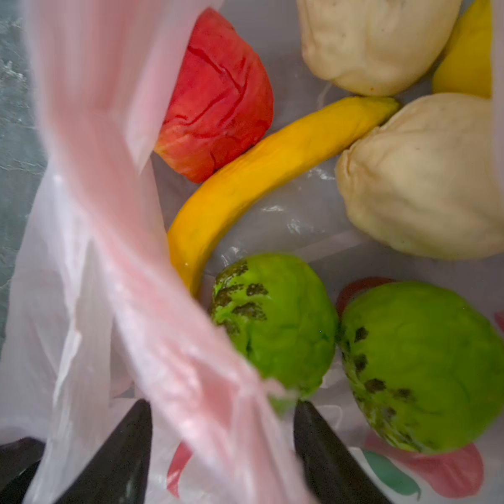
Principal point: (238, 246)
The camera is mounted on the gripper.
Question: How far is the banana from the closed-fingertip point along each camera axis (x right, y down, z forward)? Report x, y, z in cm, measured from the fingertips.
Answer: (2.8, -9.5, 6.3)

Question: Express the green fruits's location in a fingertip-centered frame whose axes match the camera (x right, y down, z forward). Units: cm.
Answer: (2.2, -2.1, 2.8)

